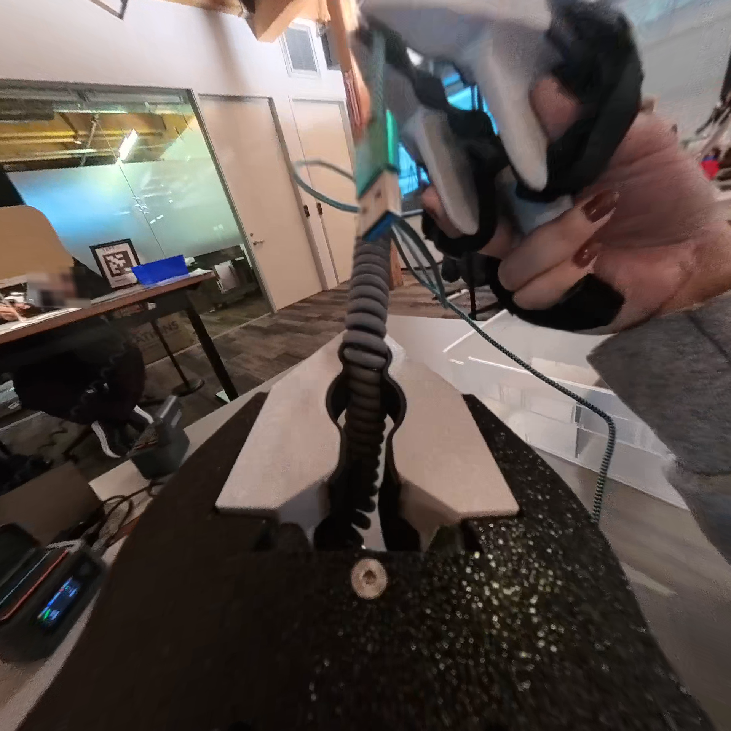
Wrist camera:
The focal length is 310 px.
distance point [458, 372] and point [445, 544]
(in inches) 12.6 inches.
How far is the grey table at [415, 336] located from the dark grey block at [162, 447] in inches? 19.7 inches.
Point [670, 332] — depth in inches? 5.8 inches.
